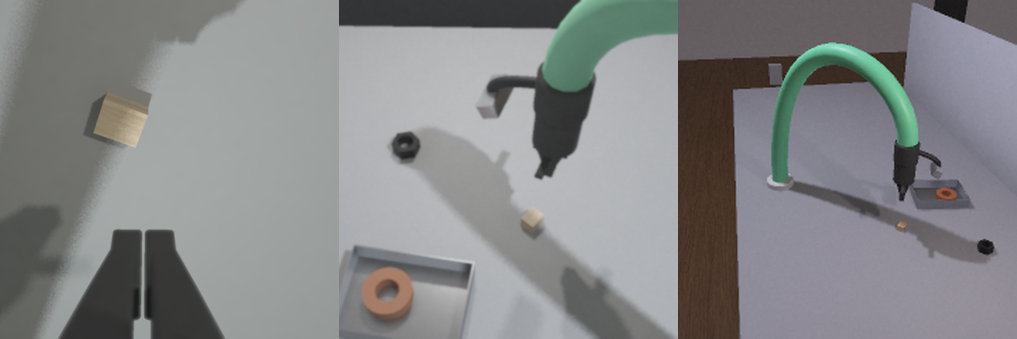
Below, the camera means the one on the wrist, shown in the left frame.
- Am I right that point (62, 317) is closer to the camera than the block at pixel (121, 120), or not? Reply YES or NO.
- NO
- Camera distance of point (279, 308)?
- Around 29.5 centimetres
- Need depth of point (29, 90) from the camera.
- Around 20.7 centimetres
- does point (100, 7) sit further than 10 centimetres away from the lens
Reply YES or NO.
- YES
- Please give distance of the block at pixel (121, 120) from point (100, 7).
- Around 6.3 centimetres
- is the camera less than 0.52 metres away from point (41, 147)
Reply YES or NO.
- YES
